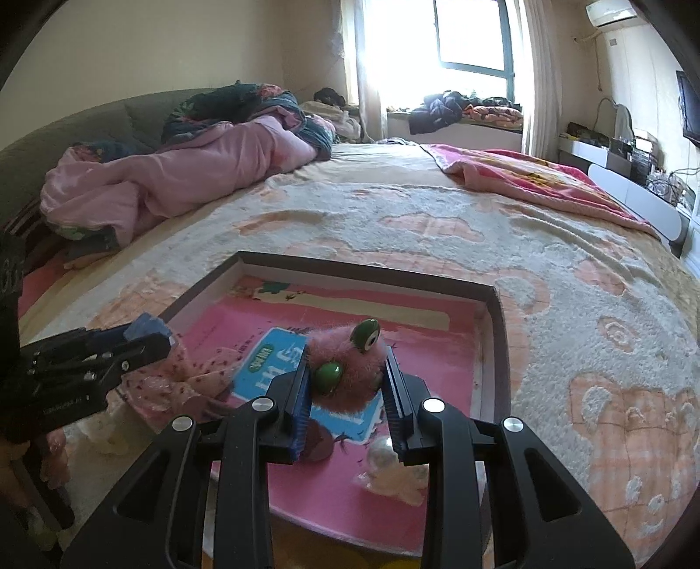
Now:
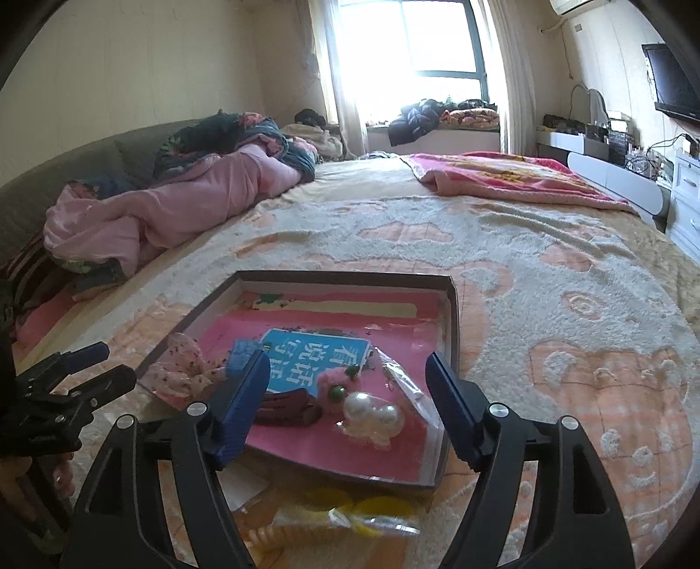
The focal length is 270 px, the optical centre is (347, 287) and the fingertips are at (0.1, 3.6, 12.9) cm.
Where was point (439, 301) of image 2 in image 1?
[477, 313]
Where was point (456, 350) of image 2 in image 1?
[504, 379]
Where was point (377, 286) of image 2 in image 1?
[404, 287]
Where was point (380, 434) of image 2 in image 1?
[412, 492]
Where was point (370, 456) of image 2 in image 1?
[399, 520]
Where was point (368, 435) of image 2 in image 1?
[397, 493]
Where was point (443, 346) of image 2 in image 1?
[481, 370]
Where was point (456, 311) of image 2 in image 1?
[505, 333]
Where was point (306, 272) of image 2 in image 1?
[319, 261]
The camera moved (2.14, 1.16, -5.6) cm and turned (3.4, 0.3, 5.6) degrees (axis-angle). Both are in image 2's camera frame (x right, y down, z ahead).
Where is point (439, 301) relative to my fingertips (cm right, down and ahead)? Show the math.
Match in image 1: (477, 313)
Lens distortion: too large to triangulate
Depth ≈ 29.1 cm
Right of the camera ≈ 10.5 cm
Down from the camera ≈ 1.6 cm
From the fingertips = (right, down, depth) - fingertips = (10.5, 1.6, 29.1) - (0.1, 3.6, 12.9) = (10.4, -2.0, 16.2) cm
If I closed now, would that point be between the fingertips? no
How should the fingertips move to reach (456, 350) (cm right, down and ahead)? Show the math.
Match in image 1: (504, 379)
Lens distortion: too large to triangulate
Depth ≈ 19.5 cm
Right of the camera ≈ 8.6 cm
Down from the camera ≈ 4.9 cm
From the fingertips = (right, down, depth) - fingertips = (8.6, 4.9, 19.5) - (0.1, 3.6, 12.9) = (8.5, 1.3, 6.6) cm
If I closed now, would that point be between the fingertips? no
